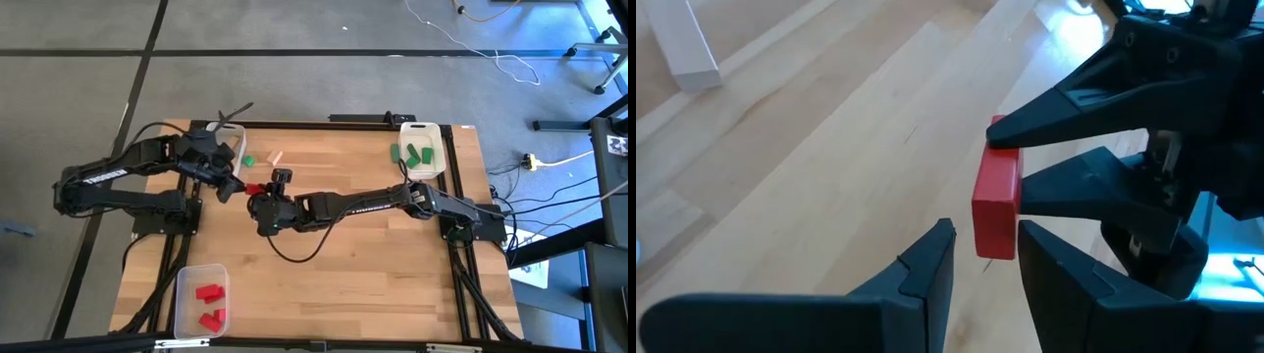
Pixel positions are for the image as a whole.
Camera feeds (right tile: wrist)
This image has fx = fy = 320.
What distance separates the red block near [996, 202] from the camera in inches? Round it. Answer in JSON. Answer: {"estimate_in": 4}
